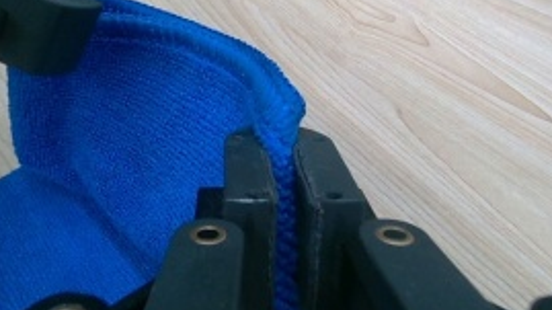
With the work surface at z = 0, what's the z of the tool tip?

8.3 centimeters

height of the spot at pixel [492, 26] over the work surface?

0.0 centimeters

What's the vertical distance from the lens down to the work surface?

18.0 centimeters

